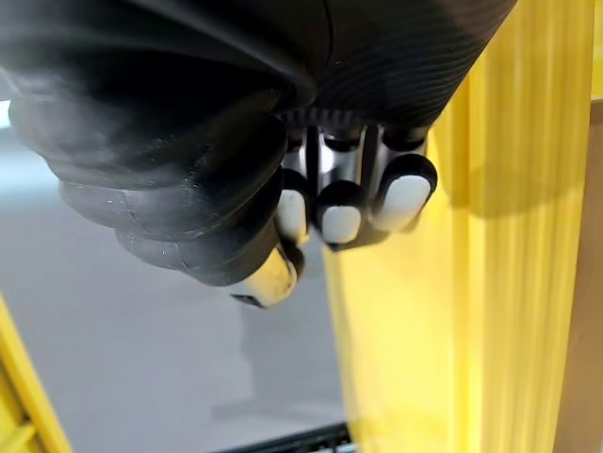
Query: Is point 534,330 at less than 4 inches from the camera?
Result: Nope.
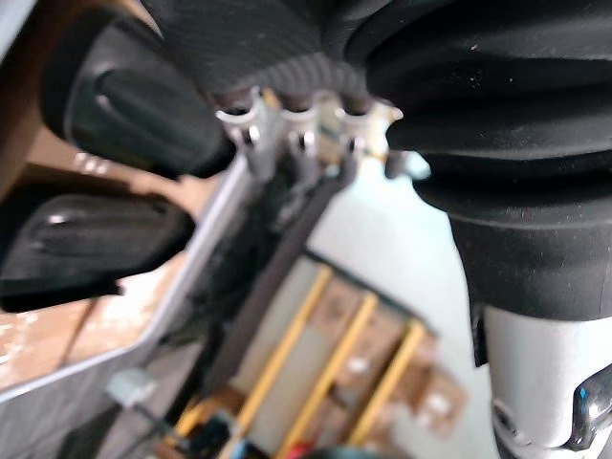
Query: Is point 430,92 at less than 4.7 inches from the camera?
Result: Yep.
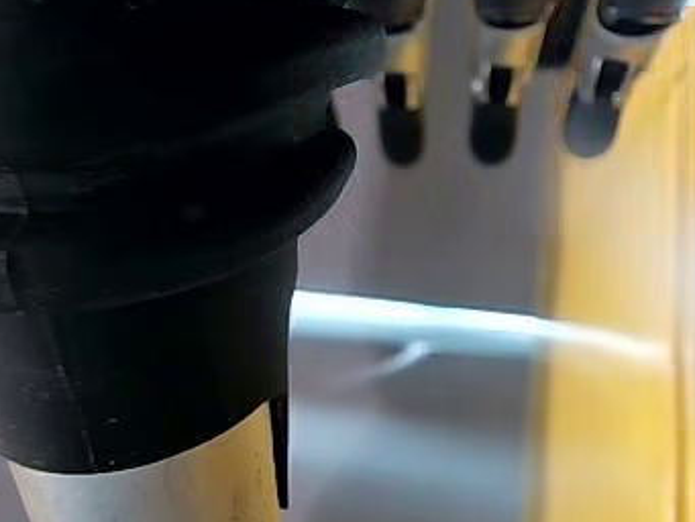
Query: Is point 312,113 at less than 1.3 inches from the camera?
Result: Nope.
